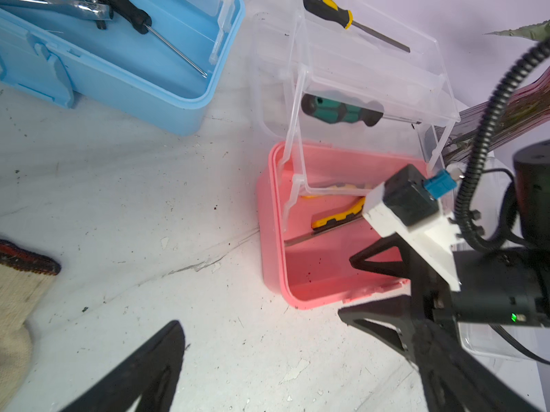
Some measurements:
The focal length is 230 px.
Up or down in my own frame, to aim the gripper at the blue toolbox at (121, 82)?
up

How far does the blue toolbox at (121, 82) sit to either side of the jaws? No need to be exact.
15 centimetres to the left

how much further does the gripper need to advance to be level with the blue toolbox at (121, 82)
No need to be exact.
15 centimetres

